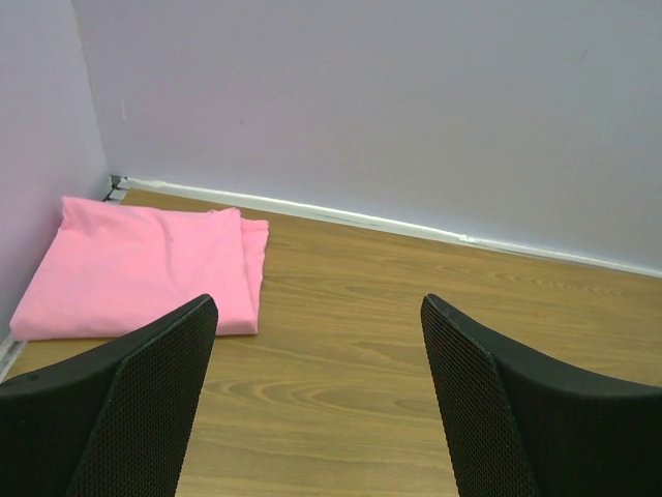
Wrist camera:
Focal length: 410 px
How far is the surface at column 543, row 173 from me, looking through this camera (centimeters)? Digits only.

64.8

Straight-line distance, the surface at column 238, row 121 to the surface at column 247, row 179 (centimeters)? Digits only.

10.1

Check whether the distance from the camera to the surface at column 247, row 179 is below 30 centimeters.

Nope.

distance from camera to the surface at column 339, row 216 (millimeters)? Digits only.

698

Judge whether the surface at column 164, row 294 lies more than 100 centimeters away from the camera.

Nope.

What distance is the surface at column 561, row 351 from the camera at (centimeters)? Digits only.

57.1

